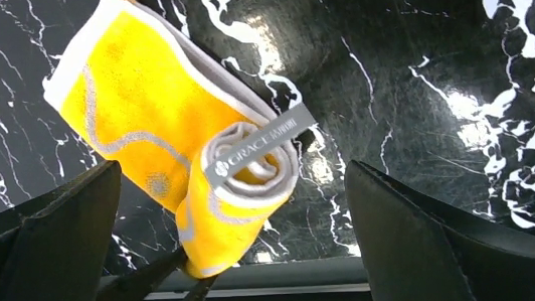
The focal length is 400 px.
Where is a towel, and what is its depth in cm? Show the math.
Pixel: (159, 110)
Endpoints: (89, 19), (261, 228)
Span in the image = sqrt((261 - 89)**2 + (228 - 19)**2) = 271 px
Real span ~ 17.9 cm
Depth = focal length * real span / span in the image = 400 * 17.9 / 271 = 26.4 cm
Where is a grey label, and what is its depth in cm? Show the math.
Pixel: (294, 121)
Endpoints: (207, 177), (309, 112)
Span in the image = sqrt((309 - 207)**2 + (177 - 112)**2) = 121 px
Real span ~ 6.4 cm
Depth = focal length * real span / span in the image = 400 * 6.4 / 121 = 21.2 cm
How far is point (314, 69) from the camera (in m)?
0.229
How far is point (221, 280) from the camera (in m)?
0.346
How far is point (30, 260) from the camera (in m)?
0.085
